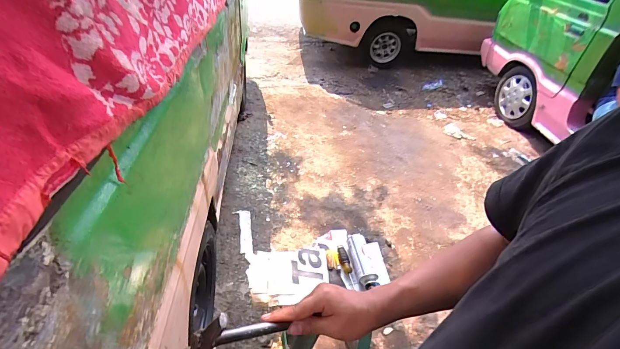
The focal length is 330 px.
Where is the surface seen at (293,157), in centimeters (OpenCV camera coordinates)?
(-11.4, -11.4, 222.0)

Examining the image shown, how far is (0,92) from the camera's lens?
9.66 inches

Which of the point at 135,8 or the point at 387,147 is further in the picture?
the point at 387,147

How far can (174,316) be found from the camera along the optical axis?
67.3 cm

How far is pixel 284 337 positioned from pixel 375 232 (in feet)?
2.417

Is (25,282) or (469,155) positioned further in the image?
(469,155)

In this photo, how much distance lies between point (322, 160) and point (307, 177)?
0.201m

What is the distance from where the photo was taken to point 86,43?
0.349 meters

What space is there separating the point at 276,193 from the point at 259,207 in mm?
145

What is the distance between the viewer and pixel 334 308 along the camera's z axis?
42.0cm

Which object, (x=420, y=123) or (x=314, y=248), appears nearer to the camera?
(x=314, y=248)

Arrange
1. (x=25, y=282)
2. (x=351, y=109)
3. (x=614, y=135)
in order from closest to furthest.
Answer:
(x=614, y=135), (x=25, y=282), (x=351, y=109)

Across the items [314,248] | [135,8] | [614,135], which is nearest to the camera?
[614,135]

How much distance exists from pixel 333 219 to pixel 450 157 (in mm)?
1052

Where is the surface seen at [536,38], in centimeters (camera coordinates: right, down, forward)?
(159.1, -95.6, 230.5)

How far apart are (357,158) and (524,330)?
2.066m

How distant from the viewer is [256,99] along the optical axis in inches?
107.53

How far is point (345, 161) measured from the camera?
7.313ft

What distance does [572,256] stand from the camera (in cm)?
20.7

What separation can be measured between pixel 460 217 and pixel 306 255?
1184mm

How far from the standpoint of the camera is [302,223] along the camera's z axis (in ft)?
5.913

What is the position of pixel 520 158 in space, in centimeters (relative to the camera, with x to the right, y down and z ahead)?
(149.0, -11.3, 232.9)

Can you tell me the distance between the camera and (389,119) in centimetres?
265.0
